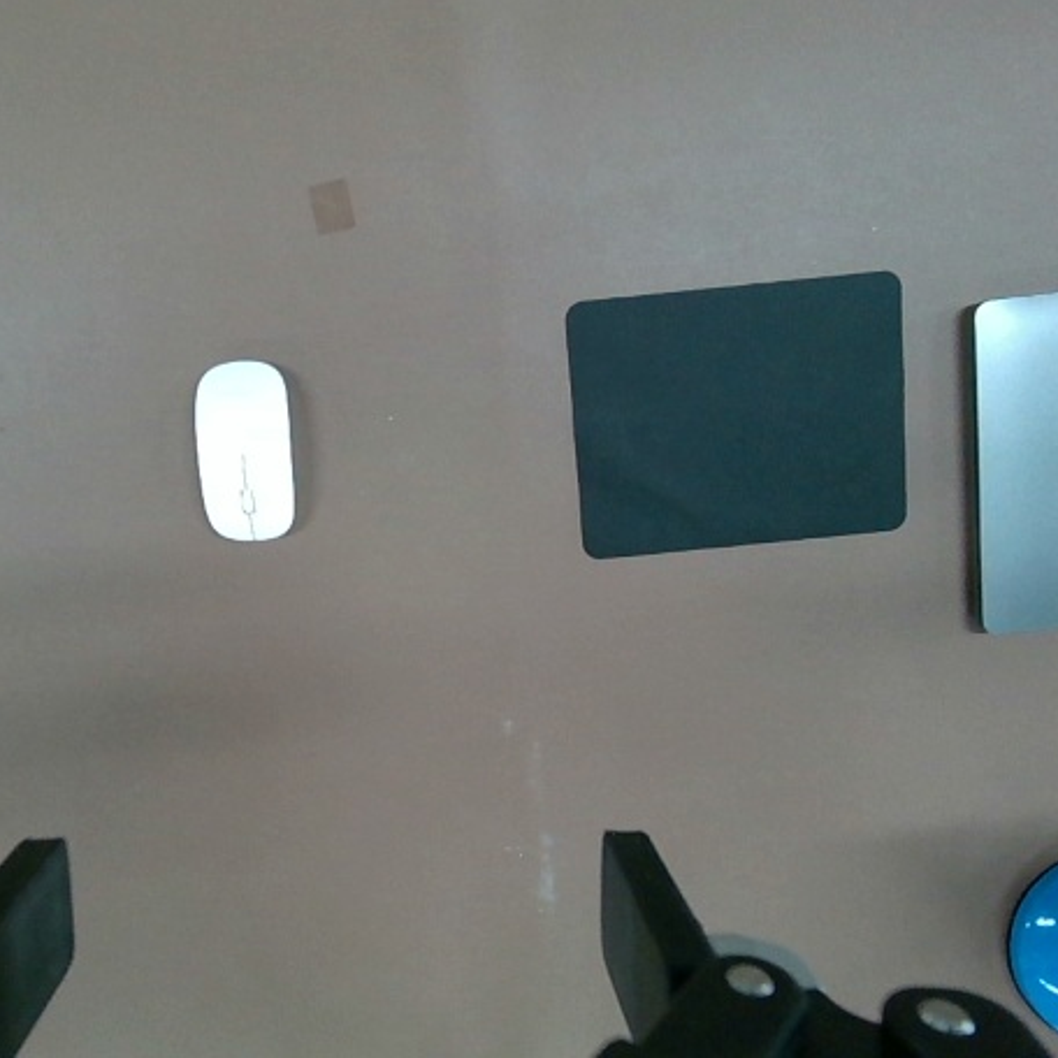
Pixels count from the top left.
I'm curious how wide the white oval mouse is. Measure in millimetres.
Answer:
58
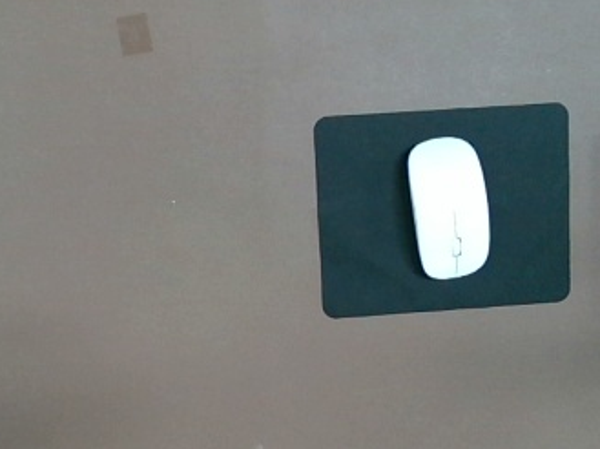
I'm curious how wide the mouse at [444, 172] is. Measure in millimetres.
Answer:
61
